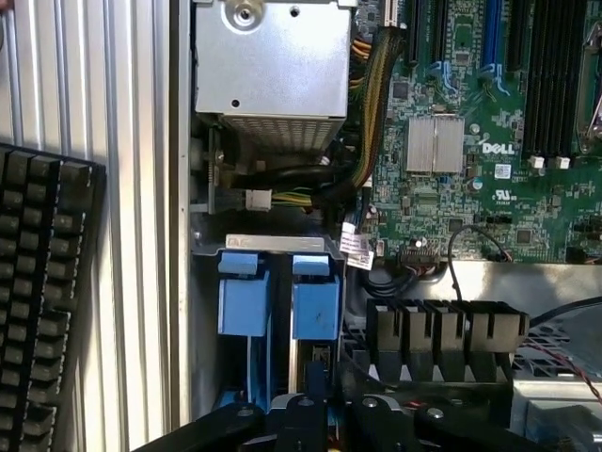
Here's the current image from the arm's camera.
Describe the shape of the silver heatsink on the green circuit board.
It is roughly square, with a line down the middle.
Report the depth value at the surface at (547, 28).
28.0 cm
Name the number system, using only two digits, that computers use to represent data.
Binary
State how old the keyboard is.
Can't tell from the photo
Report the depth value at the keyboard at pixel (42, 300).
29.6 cm
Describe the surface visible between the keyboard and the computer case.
Ridged, silvery metal
